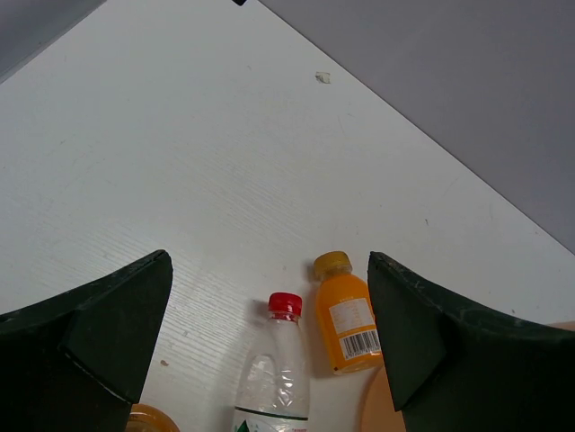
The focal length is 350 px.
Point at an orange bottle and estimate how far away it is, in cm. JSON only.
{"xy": [344, 310], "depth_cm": 33.4}
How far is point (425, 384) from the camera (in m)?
0.09
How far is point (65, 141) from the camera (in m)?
0.33
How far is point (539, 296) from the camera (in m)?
0.60
